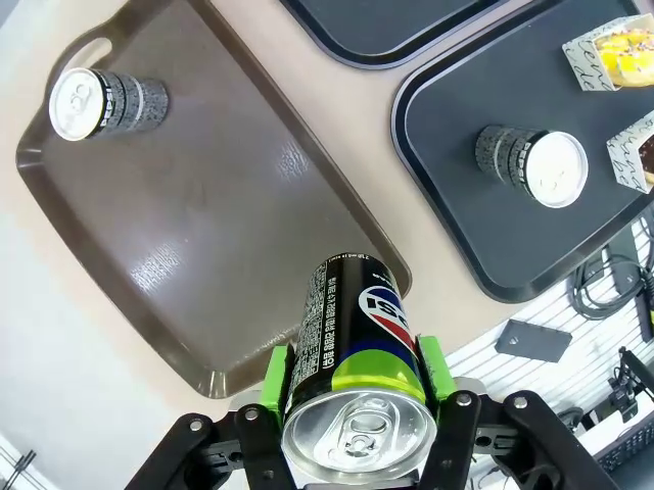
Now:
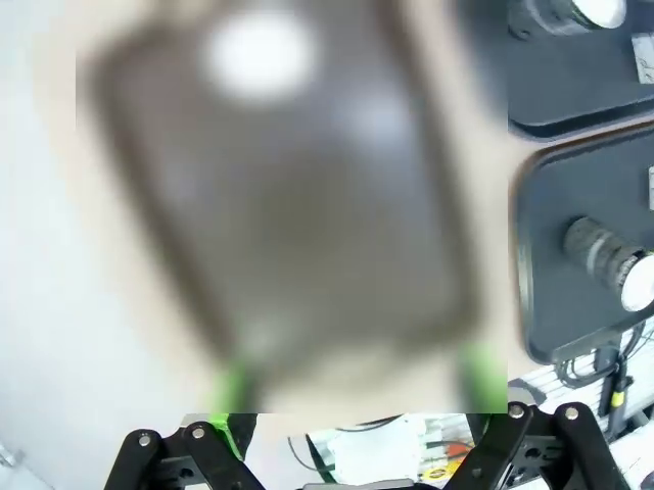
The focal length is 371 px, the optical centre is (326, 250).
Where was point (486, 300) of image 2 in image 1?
[414, 248]
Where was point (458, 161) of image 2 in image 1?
[317, 120]
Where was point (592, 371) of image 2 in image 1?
[615, 295]
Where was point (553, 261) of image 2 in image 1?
[474, 186]
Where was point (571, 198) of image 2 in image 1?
[466, 111]
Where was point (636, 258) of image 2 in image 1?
[529, 145]
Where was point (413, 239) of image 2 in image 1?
[304, 209]
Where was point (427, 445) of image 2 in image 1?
hidden
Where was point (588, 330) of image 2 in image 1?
[561, 250]
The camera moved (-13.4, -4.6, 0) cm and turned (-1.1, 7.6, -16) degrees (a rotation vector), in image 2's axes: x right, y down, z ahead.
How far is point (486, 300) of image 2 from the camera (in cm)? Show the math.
Same point in image 1: (414, 248)
Lens distortion: too large to triangulate
Depth by eye ≈ 37.0 cm
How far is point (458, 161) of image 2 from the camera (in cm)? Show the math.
Same point in image 1: (317, 120)
Lens distortion: too large to triangulate
Depth by eye ≈ 31.3 cm
